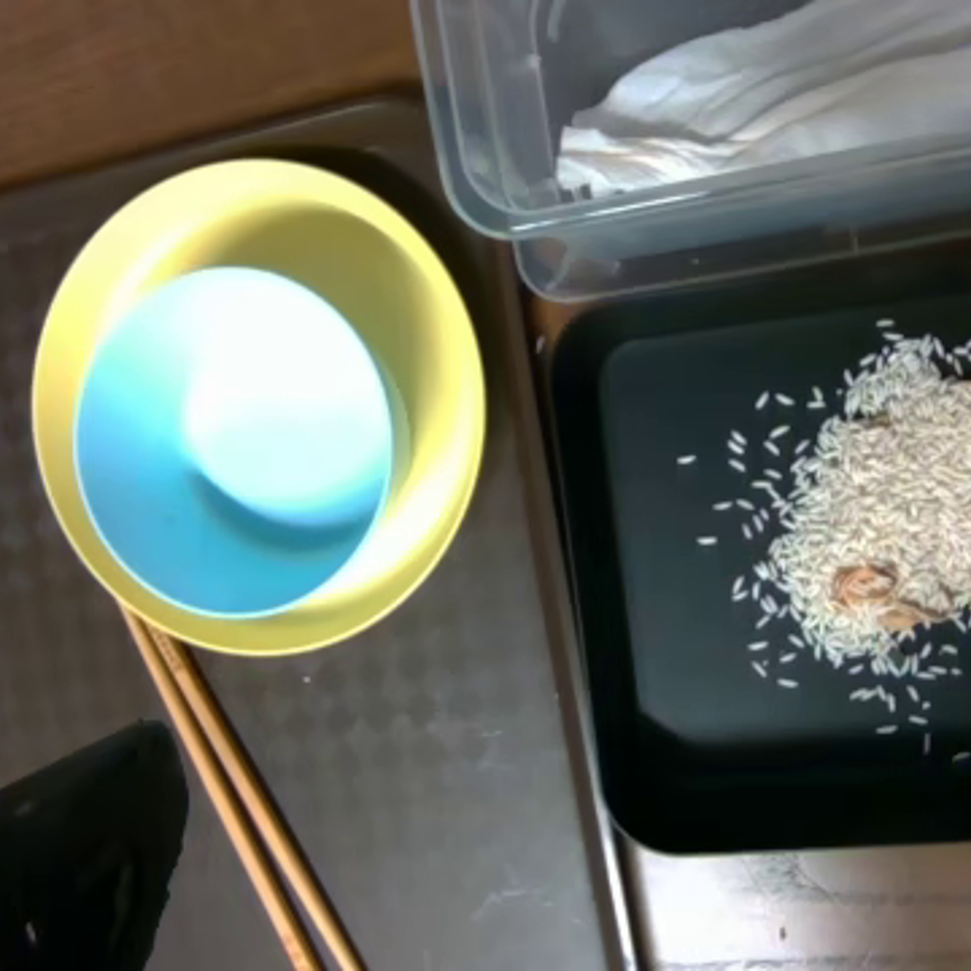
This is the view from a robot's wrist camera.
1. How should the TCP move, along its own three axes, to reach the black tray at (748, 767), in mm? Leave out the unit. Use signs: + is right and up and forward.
(53, -161, 181)
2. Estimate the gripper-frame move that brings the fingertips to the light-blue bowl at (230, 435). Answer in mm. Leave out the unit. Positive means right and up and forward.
(-151, -57, 251)
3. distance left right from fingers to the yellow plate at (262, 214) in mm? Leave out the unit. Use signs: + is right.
-133
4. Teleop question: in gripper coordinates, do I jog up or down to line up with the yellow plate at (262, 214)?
up
